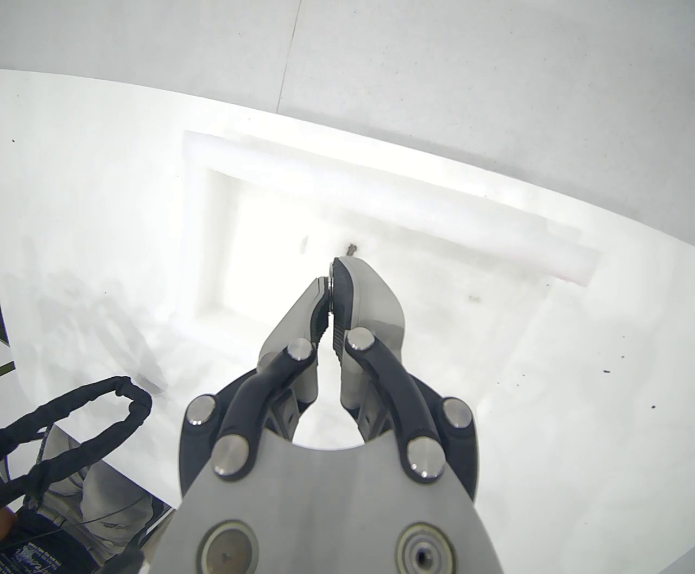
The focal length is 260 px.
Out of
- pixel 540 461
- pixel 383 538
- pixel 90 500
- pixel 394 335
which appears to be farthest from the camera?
pixel 90 500

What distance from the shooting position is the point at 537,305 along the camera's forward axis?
0.554 feet

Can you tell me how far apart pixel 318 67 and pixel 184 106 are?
679mm

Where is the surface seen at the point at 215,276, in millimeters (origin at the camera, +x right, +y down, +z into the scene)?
(-100, -1, 216)

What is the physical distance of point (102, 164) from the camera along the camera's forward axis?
9.84 inches

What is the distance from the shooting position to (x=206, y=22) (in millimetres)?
744

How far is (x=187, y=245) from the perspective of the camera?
0.630ft

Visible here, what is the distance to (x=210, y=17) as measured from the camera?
0.737 meters

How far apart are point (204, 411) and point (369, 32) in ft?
2.982

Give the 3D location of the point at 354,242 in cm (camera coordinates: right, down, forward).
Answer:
(1.3, -2.5, 18.6)

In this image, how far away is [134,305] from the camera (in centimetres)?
29.3

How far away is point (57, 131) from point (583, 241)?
19.33 inches

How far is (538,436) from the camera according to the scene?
20.1cm

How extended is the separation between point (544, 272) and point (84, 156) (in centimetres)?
41.1

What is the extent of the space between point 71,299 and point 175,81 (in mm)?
874

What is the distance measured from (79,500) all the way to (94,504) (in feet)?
0.433

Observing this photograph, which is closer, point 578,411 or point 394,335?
point 394,335

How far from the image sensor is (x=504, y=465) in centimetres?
22.0

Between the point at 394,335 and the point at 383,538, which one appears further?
the point at 394,335

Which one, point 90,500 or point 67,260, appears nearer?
point 67,260

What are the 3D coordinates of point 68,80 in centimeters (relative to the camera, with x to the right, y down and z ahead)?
(-26.9, -20.0, 23.3)

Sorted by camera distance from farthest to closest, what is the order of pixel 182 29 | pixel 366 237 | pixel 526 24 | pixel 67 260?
pixel 182 29, pixel 526 24, pixel 67 260, pixel 366 237

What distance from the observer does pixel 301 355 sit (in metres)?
0.082
